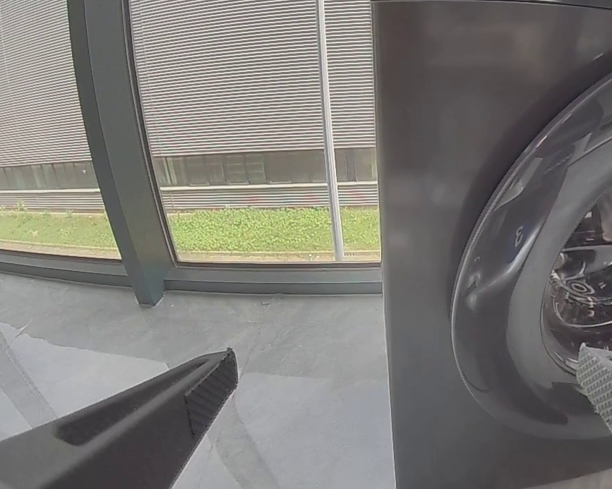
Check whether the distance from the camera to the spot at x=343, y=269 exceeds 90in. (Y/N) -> N
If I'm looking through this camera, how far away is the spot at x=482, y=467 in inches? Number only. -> 18.2
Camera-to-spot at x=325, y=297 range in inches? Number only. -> 42.2
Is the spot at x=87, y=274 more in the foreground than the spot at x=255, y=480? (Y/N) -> N
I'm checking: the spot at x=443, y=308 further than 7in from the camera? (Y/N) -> Y
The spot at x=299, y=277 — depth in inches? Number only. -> 43.4
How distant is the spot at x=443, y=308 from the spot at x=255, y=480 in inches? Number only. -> 21.0
